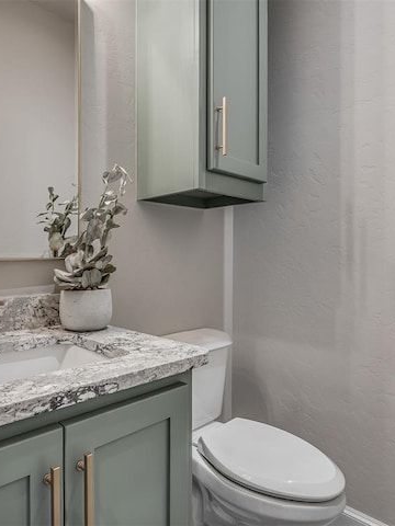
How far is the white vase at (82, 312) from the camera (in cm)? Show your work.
Opposite edges: (59, 309), (112, 309)
True span ≈ 15.3 cm
Apparent span = 112 − 59 = 53 px
Focal length ≈ 380 px
Depth = focal length × true span ÷ apparent span = 380 × 15.3 ÷ 53 = 109.7 cm
